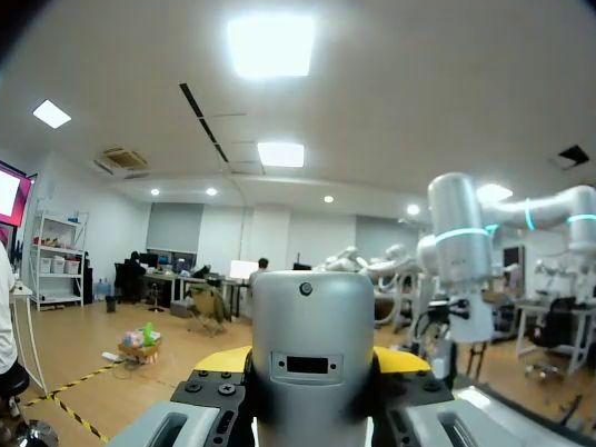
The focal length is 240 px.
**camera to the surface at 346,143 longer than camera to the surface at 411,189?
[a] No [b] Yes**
a

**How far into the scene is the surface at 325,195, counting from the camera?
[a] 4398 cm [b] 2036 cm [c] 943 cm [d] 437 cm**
d

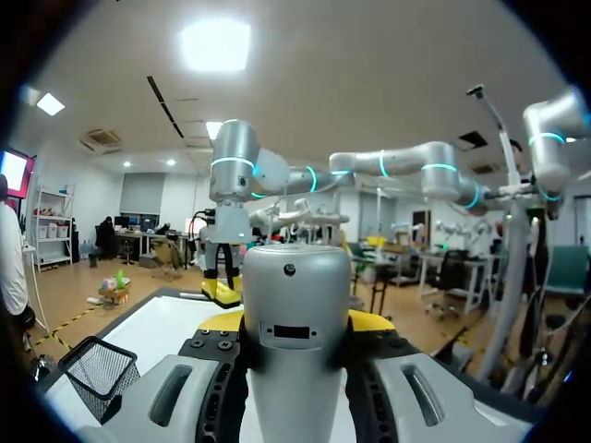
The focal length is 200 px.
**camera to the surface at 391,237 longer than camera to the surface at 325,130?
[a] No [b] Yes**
b

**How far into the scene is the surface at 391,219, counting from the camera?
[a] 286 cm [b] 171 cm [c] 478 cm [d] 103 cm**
c

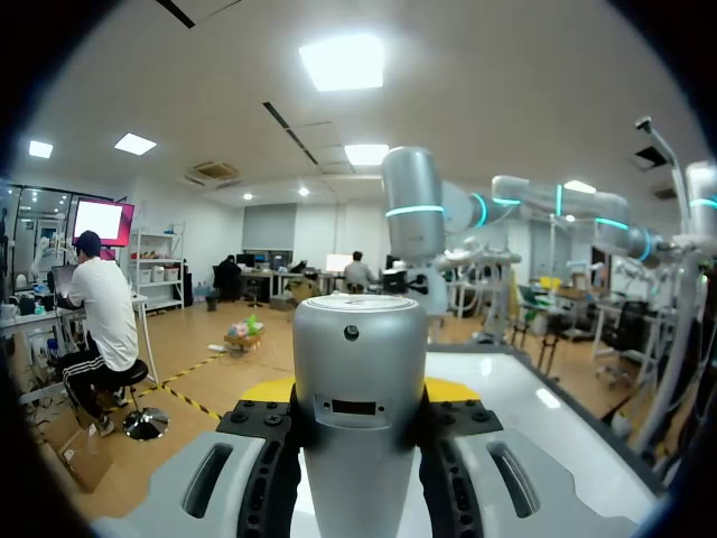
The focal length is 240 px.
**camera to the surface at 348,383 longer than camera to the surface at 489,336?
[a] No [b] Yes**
a

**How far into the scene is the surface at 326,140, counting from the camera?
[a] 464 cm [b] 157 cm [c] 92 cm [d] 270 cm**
d

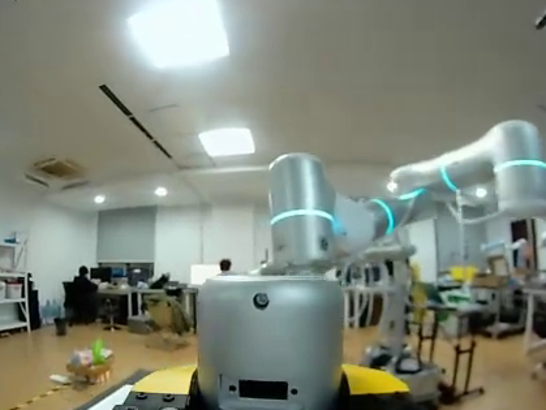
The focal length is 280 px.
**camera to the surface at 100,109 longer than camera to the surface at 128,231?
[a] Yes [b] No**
b

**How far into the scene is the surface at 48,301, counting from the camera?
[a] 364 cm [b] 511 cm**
a

